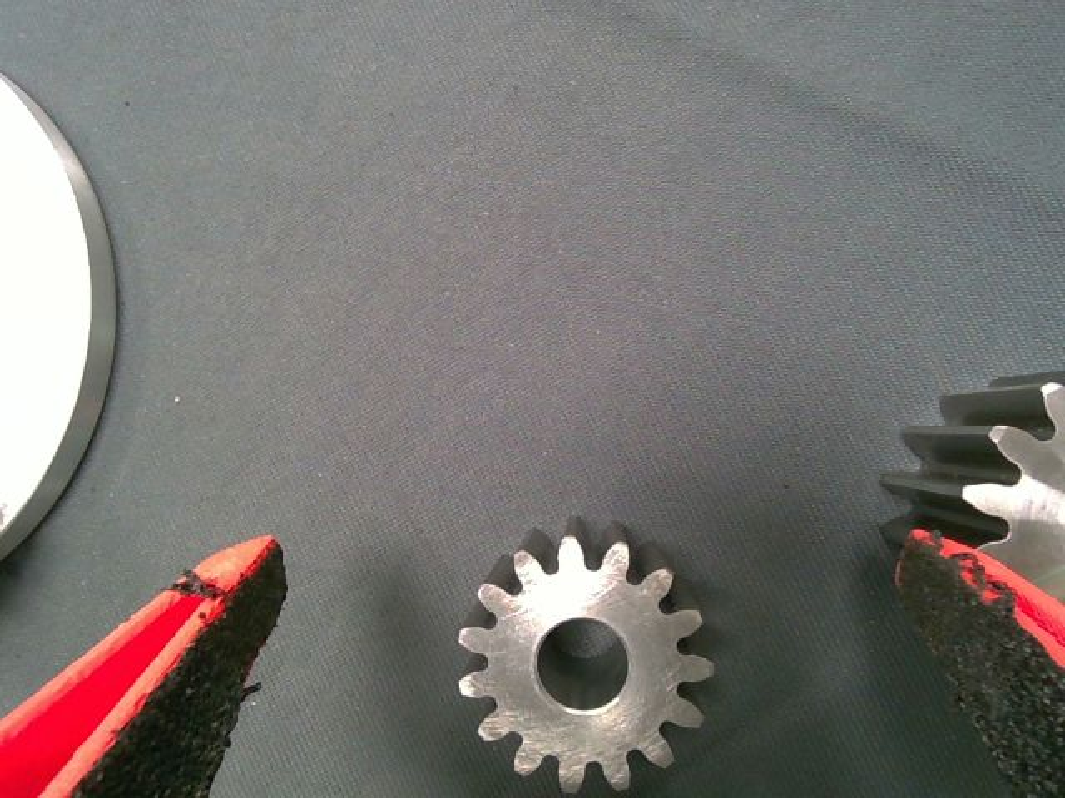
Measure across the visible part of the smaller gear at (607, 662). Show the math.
True size ≈ 3.7 cm
Edges: (484, 666), (705, 659)
Size in the image = sqrt((705 - 484)^2 + (666 - 659)^2) = 221 px
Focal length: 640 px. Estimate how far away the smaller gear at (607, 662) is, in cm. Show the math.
Distance from the camera = focal length * true size / size in the image = 640 * 3.7 / 221 = 10.7 cm
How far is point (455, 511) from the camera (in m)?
0.135
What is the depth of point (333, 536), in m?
0.136
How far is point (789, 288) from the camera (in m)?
0.132
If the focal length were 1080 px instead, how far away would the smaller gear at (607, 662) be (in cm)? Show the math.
Distance from the camera = focal length * true size / size in the image = 1080 * 3.7 / 221 = 18.1 cm
